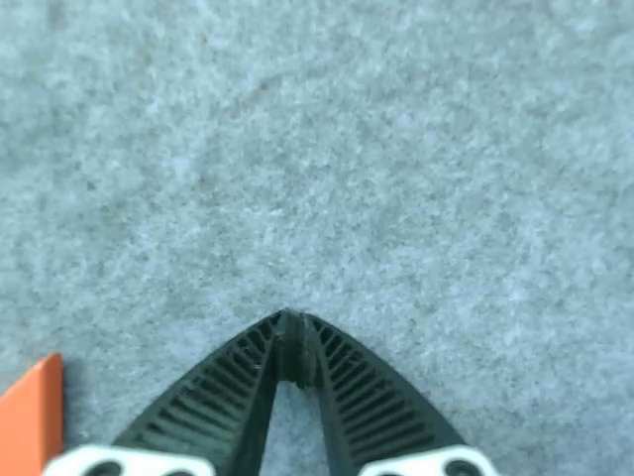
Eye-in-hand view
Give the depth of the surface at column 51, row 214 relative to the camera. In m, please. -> The camera is 0.118 m from the surface at column 51, row 214.
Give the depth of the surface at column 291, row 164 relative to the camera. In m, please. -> The camera is 0.116 m from the surface at column 291, row 164.
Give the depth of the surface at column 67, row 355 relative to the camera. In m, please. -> The camera is 0.121 m from the surface at column 67, row 355.
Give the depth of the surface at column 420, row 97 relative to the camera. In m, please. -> The camera is 0.114 m from the surface at column 420, row 97.
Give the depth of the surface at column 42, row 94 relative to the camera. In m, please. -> The camera is 0.116 m from the surface at column 42, row 94.
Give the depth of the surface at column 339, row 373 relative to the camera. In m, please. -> The camera is 0.097 m from the surface at column 339, row 373.
